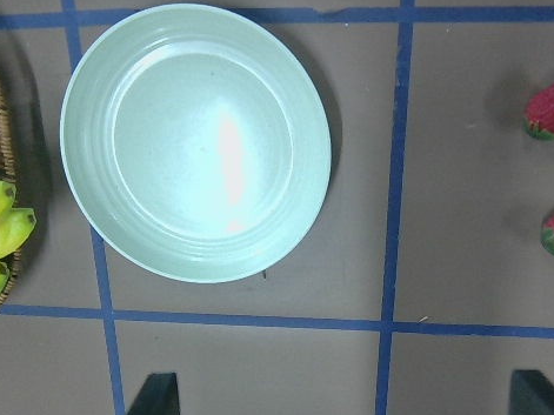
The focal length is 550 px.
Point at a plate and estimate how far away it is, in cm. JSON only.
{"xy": [195, 138], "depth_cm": 40.5}
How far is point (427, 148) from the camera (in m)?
0.398
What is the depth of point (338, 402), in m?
0.481
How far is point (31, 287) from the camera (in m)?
0.469
